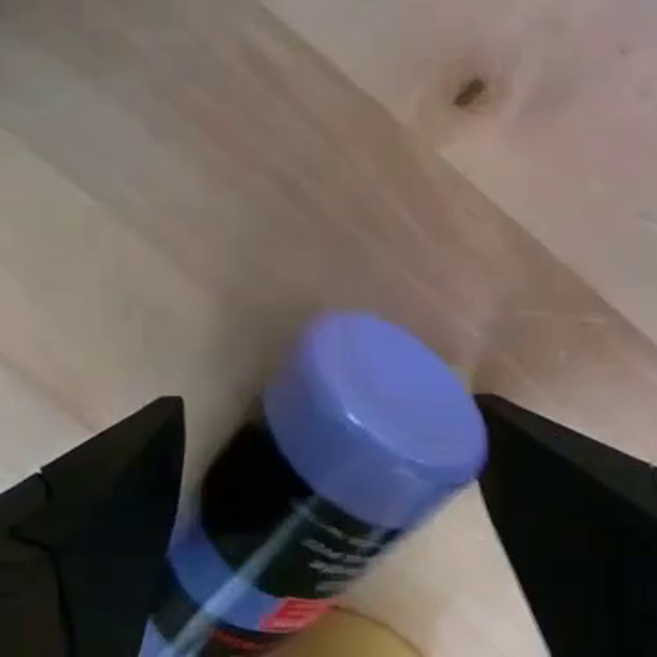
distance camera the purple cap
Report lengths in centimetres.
8.2

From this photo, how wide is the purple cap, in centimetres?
3.0

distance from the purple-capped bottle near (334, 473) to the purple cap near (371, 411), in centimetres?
1.0

